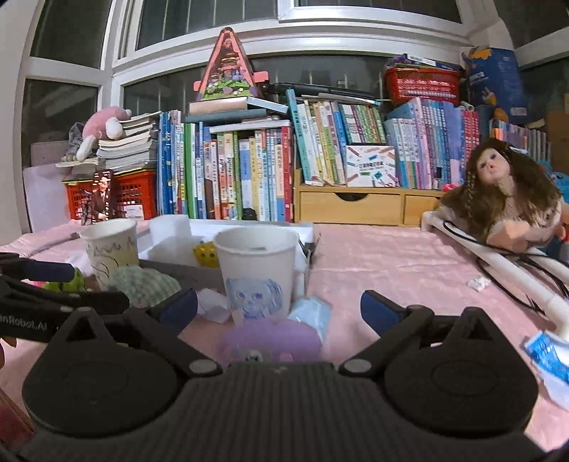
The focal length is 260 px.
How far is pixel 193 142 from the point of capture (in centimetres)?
61.7

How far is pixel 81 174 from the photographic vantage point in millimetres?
640

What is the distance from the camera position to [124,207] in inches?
25.01

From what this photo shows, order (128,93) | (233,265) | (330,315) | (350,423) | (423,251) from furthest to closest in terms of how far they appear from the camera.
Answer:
(128,93)
(423,251)
(330,315)
(233,265)
(350,423)

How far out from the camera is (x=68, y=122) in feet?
2.10

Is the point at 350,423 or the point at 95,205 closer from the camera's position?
the point at 350,423

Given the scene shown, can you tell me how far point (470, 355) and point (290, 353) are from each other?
0.409 feet

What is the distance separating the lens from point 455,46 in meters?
0.56

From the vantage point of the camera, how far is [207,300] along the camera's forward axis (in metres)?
0.23

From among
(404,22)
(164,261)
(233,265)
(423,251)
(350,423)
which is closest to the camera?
(350,423)

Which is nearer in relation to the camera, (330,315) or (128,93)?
(330,315)

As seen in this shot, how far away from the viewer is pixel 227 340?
180 millimetres

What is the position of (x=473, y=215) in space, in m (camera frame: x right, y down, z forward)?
(0.315, -0.018, 0.354)

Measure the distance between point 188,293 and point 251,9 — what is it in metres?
1.04

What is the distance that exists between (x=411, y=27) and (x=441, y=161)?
44.5cm

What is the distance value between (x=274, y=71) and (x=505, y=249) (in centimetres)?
79.1

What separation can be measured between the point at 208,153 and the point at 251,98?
0.562ft

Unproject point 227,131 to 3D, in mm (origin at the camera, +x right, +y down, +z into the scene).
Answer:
(-135, -234, 611)

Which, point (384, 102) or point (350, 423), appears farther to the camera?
point (384, 102)

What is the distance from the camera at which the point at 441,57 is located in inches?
23.23

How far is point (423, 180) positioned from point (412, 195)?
51 millimetres

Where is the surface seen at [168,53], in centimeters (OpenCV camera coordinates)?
(-40.1, -61.0, 72.2)

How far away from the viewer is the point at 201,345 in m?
0.21
